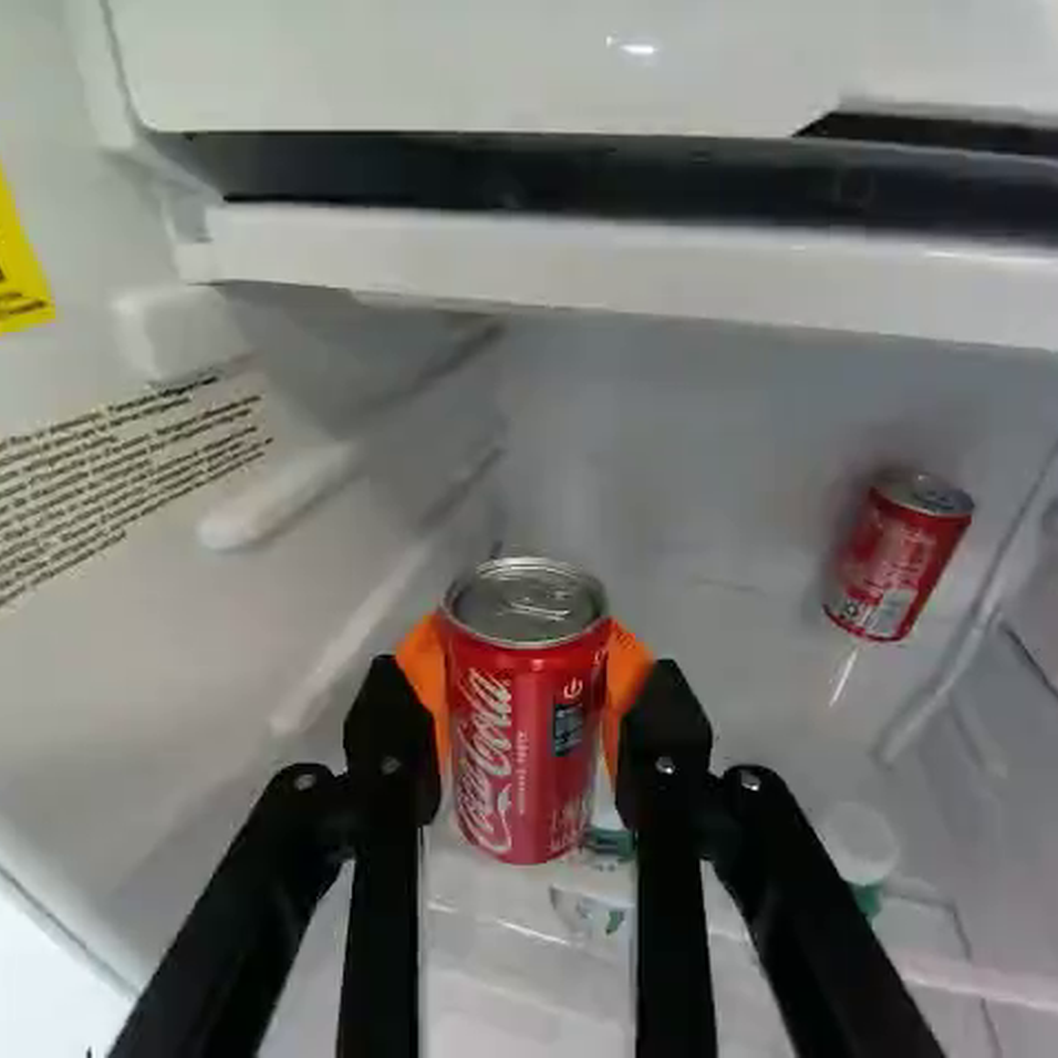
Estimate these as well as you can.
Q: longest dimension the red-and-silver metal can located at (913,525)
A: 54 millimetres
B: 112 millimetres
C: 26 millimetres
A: B
